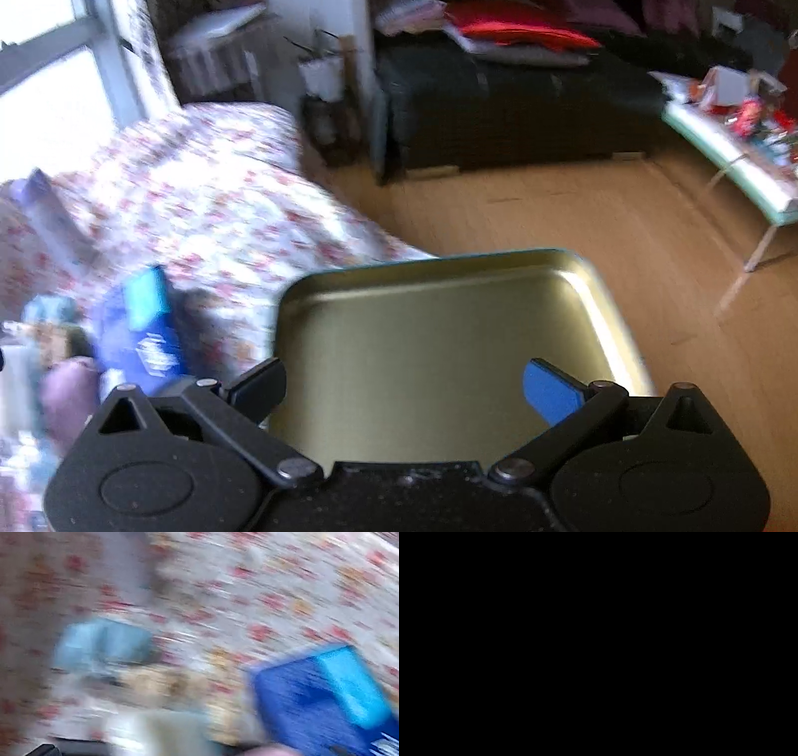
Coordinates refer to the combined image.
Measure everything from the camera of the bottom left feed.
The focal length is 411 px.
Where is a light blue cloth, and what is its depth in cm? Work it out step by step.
Location: (101, 645)
Opposite edges: (58, 643), (156, 650)
Span in pixels = √((156 − 58)² + (650 − 643)²) = 98 px
Actual span ≈ 9.5 cm
Depth = focal length × actual span ÷ span in pixels = 411 × 9.5 ÷ 98 = 39.8 cm
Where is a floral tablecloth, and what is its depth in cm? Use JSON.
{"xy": [244, 538], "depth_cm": 53.3}
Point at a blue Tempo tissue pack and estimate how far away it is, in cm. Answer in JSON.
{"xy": [326, 697], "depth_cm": 28.3}
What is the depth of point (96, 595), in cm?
47.9
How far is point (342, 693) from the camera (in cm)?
28.3
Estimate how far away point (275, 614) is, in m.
0.431
